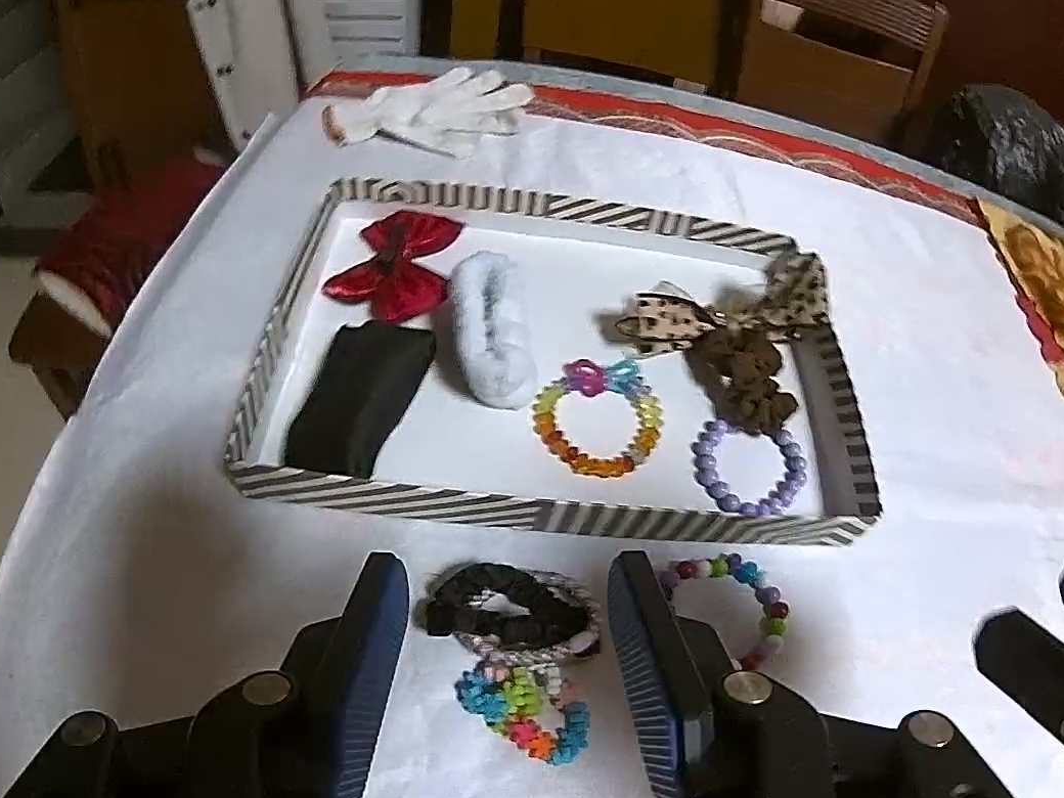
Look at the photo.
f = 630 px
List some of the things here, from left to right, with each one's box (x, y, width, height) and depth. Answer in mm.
1. wooden chair: [8, 292, 99, 127], 761 mm
2. striped box tray: [225, 179, 656, 366], 322 mm
3. black fabric pouch: [283, 321, 153, 158], 313 mm
4. red hair bow: [322, 210, 141, 113], 356 mm
5. white glove: [323, 66, 210, 92], 518 mm
6. black braided bracelet: [425, 563, 164, 87], 265 mm
7. colorful beaded bracelet: [455, 662, 134, 103], 250 mm
8. colorful beaded bracelet: [533, 359, 130, 119], 359 mm
9. colorful beaded bracelet: [658, 552, 132, 119], 285 mm
10. brown scrunchie: [688, 327, 110, 108], 339 mm
11. purple beaded bracelet: [692, 418, 114, 98], 321 mm

